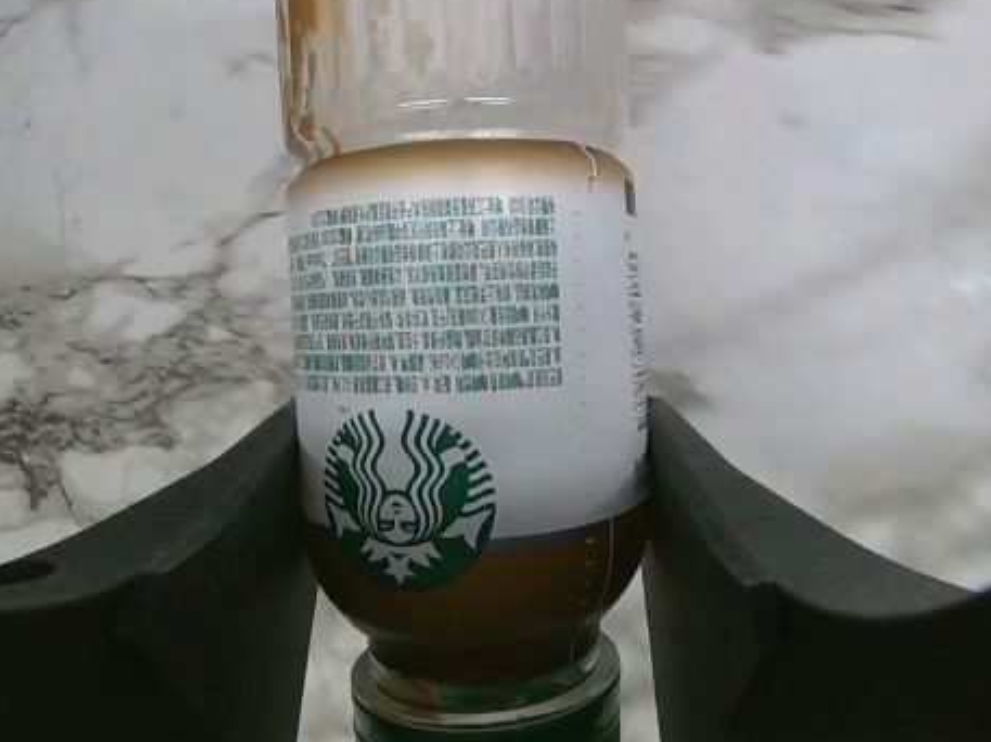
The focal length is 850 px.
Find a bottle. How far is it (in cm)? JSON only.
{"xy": [465, 265], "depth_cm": 10.4}
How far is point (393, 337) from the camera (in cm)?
10.5
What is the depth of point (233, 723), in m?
0.092
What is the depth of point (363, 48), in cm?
10.6
